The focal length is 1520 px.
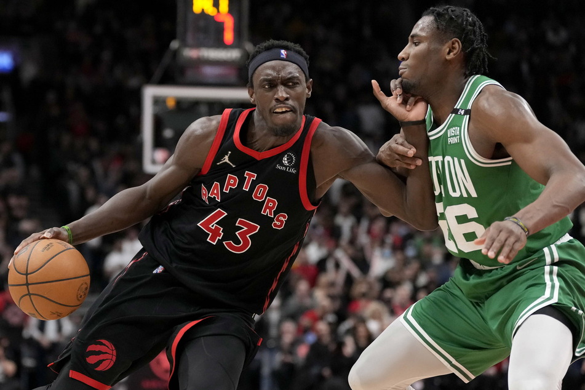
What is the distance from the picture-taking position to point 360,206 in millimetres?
26031

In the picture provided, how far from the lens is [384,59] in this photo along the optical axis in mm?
34937

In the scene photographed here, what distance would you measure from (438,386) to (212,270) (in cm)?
943

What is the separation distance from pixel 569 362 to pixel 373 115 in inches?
964

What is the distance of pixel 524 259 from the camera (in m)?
7.38

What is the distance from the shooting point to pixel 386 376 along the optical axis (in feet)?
26.9

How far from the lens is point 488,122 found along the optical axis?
723 centimetres

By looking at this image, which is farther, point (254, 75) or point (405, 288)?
point (405, 288)

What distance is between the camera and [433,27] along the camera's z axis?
8031mm

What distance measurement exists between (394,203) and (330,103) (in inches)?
961

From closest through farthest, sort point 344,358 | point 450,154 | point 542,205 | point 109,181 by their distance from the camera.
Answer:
point 542,205
point 450,154
point 344,358
point 109,181

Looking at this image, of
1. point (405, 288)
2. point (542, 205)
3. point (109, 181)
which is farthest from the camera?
point (109, 181)

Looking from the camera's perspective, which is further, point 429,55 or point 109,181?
point 109,181

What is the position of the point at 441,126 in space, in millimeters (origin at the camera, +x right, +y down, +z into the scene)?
(783, -361, 7977)

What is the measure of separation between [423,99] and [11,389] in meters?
9.51

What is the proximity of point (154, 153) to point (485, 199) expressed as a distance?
11751 millimetres

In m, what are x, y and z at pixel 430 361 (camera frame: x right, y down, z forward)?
(0.74, 0.89, 8.13)

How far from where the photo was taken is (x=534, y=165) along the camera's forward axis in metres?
6.87

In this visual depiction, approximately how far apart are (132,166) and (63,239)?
18.4 m

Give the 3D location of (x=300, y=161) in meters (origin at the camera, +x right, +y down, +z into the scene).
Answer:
(0.04, -0.19, 8.37)

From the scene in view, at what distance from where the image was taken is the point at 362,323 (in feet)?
57.6

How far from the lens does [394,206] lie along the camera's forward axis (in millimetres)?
8461

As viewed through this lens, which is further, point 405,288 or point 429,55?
point 405,288
